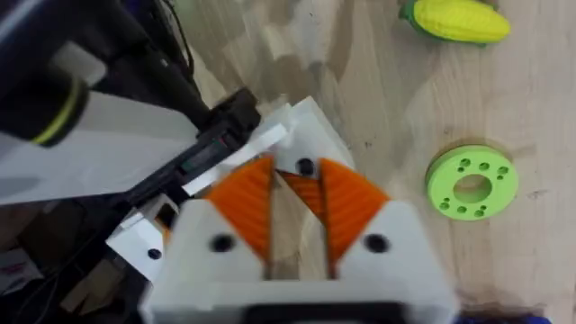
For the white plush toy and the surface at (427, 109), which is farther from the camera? White plush toy not visible.
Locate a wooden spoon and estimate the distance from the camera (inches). Wooden spoon not found.
